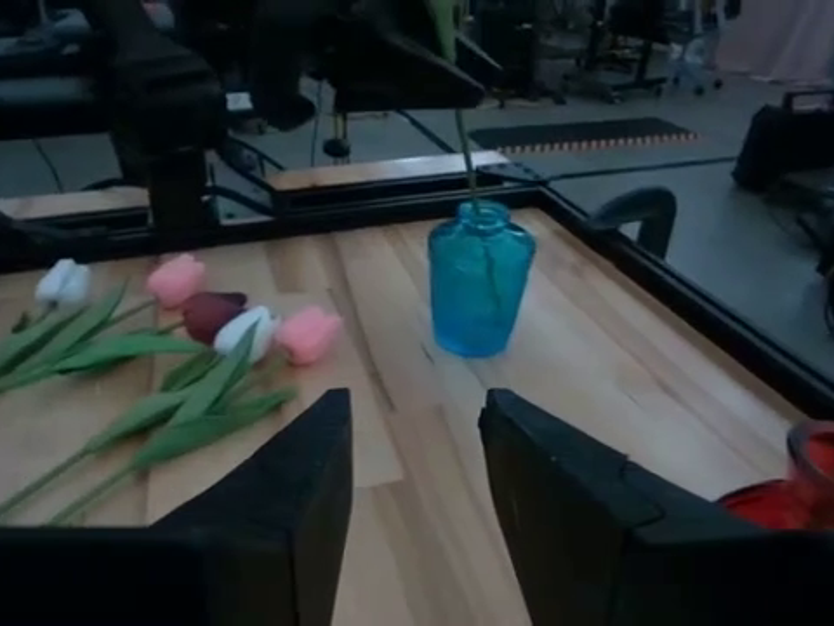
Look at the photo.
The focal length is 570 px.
the blue vase depth from viewpoint (centimetres) = 35.9
fingertips → the white tulip at pixel (258,315) (centimetres) = 28.0
distance, fingertips to the pink tulip at pixel (308,329) (centimetres) = 27.3
finger-to-stem at pixel (14,501) gap (centimetres) = 27.6
TCP lateral offset to the blue vase (centimetres; positive means right) = +5.8
